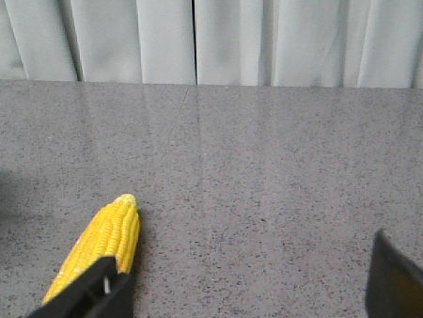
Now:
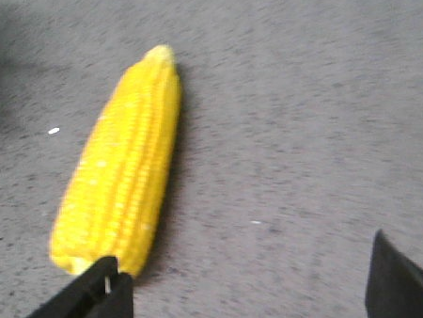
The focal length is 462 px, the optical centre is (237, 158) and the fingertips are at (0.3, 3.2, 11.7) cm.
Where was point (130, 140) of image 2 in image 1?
[100, 253]
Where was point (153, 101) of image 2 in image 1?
[120, 228]
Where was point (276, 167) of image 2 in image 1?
[215, 279]
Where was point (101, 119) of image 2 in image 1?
[77, 243]
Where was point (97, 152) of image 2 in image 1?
[74, 263]
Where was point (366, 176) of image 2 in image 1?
[284, 282]
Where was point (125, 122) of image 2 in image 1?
[97, 242]
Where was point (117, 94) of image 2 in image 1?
[91, 225]
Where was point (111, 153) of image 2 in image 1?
[85, 262]
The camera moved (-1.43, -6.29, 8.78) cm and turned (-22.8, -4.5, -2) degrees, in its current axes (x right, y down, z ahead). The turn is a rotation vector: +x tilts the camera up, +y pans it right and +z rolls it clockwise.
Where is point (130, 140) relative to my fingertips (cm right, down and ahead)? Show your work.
Match in image 1: (100, 253)
Lens distortion: small
With the camera's turn undone = (100, 253) rotated by (22.8, 4.5, 2) degrees = (139, 62)
Shift in y = 62 - 140 = -78 px
Pixels from centre = 62 - 158 = -96 px
Depth = (focal length * move down - pixels from centre * move ahead) / shift = (462 * (-6.29) - (-96) * 8.78) / (-78) = (-2905.98 - (-842.88)) / (-78) = -2063.1 / (-78) = 26.4 cm
Right of the camera = (x - centre x) * depth / focal length = (130 - 237) * 26.4 / 462 = -6.1 cm
Down from the camera = (y - centre y) * depth / focal length = (140 - 158) * 26.4 / 462 = -1.0 cm
Offset = (right, down, depth) - fingertips = (-6.1, -1.0, 26.4) - (0.3, 3.2, 11.7) = (-6.4, -4.2, 14.7) cm
Would closing now pinch that exact spot? no
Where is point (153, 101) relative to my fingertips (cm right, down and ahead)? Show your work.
Match in image 1: (120, 228)
Lens distortion: small
With the camera's turn undone = (120, 228) rotated by (22.8, 4.5, 2) degrees = (157, 38)
Shift in y = 38 - 101 = -63 px
Pixels from centre = 38 - 158 = -120 px
Depth = (focal length * move down - pixels from centre * move ahead) / shift = (462 * (-6.29) - (-120) * 8.78) / (-63) = (-2905.98 - (-1053.6)) / (-63) = -1852.38 / (-63) = 29.4 cm
Right of the camera = (x - centre x) * depth / focal length = (153 - 237) * 29.4 / 462 = -5.3 cm
Down from the camera = (y - centre y) * depth / focal length = (101 - 158) * 29.4 / 462 = -3.6 cm
Offset = (right, down, depth) - fingertips = (-5.3, -3.6, 29.4) - (0.3, 3.2, 11.7) = (-5.6, -6.8, 17.7) cm
Would closing now pinch that exact spot? no
